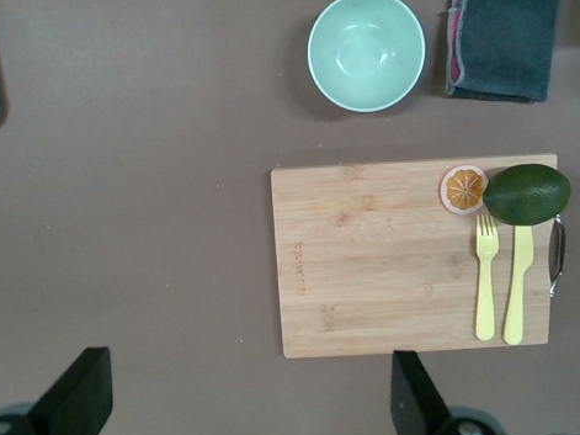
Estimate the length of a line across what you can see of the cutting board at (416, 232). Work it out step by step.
Physical size ~ 23.7 cm
Edge pixels: (413, 162), (423, 350)
Size in pixels = sqrt((423 - 413)**2 + (350 - 162)**2) = 188 px
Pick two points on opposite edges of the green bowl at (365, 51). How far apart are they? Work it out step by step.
Physical size ~ 11.9 cm
Edge pixels: (308, 51), (424, 51)
Size in pixels = 424 - 308 = 116 px
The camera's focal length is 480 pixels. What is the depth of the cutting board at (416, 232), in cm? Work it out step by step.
Distance = focal length * physical size / size in pixels = 480 * 23.7 / 188 = 60.5 cm
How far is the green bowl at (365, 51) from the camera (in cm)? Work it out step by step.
Distance = focal length * physical size / size in pixels = 480 * 11.9 / 116 = 49.2 cm
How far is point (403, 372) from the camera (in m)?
0.13
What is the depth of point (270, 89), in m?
0.55
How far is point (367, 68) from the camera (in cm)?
52.8
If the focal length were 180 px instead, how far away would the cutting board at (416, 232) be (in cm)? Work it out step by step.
Distance = focal length * physical size / size in pixels = 180 * 23.7 / 188 = 22.7 cm
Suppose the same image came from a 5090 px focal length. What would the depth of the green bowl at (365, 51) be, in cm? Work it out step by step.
Distance = focal length * physical size / size in pixels = 5090 * 11.9 / 116 = 522.2 cm
